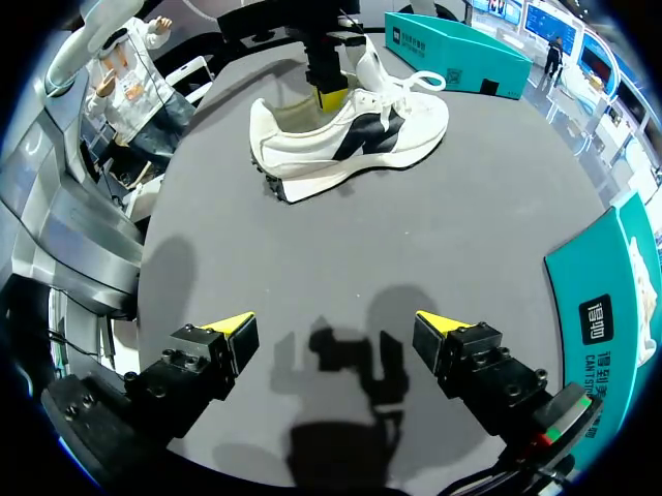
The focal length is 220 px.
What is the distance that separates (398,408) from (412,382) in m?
0.031

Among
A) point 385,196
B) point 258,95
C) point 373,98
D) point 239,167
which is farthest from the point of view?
point 258,95

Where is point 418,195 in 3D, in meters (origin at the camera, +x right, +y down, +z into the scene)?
(0.107, -0.054, 0.257)

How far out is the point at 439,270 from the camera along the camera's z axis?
21.5 centimetres

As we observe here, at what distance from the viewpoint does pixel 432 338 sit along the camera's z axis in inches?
3.36

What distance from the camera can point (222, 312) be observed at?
224mm

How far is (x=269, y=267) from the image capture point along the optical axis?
9.53 inches

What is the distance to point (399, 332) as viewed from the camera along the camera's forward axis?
19.6 cm

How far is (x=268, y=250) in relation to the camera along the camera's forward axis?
0.823ft

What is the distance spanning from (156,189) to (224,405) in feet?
2.882

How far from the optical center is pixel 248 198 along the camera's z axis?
11.34 inches

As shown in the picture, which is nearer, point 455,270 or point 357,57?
point 357,57

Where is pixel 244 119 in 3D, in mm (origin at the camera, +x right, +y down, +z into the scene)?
(-186, -251, 385)

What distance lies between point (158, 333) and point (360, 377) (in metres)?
0.279

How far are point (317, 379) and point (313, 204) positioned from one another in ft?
0.663

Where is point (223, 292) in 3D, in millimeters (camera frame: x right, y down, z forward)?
(-131, 65, 235)

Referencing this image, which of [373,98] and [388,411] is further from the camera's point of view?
[373,98]

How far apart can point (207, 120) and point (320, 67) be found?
405mm

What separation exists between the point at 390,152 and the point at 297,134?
4.72 inches

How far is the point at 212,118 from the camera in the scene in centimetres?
41.8

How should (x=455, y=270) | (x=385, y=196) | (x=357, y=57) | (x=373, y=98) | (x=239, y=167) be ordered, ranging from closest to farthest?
(x=357, y=57) < (x=373, y=98) < (x=455, y=270) < (x=385, y=196) < (x=239, y=167)

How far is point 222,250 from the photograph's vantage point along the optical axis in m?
0.259

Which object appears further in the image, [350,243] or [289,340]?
[350,243]
